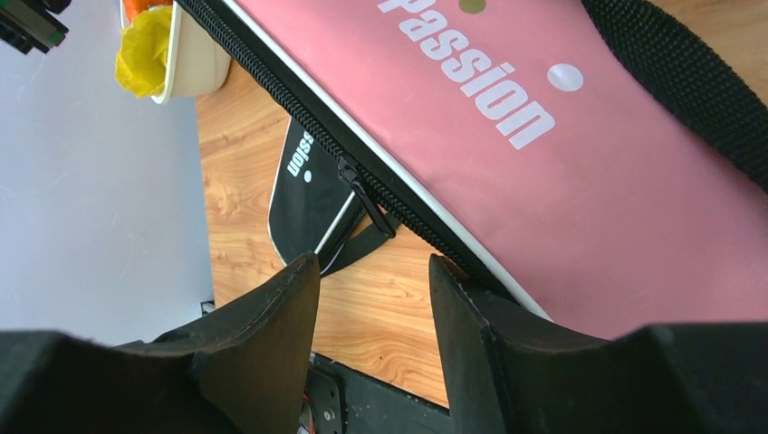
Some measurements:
### If this photo were rotated 90 degrees clockwise, would the black strap at pixel (673, 63) be below or above the zip at pixel (238, 50)?
below

### If one person said the black strap at pixel (673, 63) is left of the zip at pixel (238, 50) and another said the zip at pixel (238, 50) is left of the black strap at pixel (673, 63), which claim would be wrong, the first claim or the second claim?
the first claim

